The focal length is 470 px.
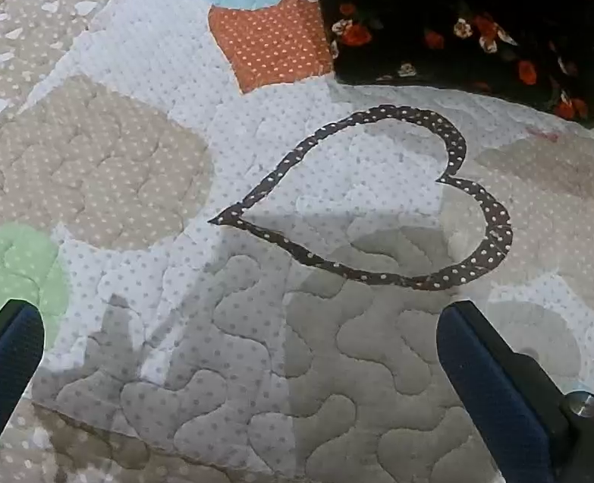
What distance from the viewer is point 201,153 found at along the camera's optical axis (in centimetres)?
19.9

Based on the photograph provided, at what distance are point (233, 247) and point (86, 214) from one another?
0.202 ft

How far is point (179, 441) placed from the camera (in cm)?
14.2

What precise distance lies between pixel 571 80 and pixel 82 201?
0.258 metres

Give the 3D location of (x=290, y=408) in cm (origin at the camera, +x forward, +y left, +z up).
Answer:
(15.1, 0.1, -5.7)

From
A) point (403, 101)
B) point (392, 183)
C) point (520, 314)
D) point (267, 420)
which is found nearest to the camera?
point (267, 420)

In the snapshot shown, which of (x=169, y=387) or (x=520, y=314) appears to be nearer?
(x=169, y=387)

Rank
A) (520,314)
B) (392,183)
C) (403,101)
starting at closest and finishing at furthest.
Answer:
(520,314)
(392,183)
(403,101)

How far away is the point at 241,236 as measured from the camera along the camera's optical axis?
0.591 ft

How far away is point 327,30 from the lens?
0.768 ft

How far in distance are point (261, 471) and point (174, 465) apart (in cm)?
2.8

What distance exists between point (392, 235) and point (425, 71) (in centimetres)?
9.3

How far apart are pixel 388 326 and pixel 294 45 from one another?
0.164 m

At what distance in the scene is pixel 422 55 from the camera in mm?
214

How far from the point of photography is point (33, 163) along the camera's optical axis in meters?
0.185

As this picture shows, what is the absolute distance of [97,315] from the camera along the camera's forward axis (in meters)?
0.155

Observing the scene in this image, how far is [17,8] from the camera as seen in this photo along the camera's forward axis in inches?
9.50

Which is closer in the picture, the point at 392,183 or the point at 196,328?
the point at 196,328

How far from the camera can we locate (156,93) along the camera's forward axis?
0.216 metres

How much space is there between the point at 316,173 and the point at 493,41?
118 mm

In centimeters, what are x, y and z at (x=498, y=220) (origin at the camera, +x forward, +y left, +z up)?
(19.8, -9.1, 0.7)

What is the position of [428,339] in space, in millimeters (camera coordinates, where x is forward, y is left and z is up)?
(168, -49, -37)

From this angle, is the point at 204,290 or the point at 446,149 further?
the point at 446,149
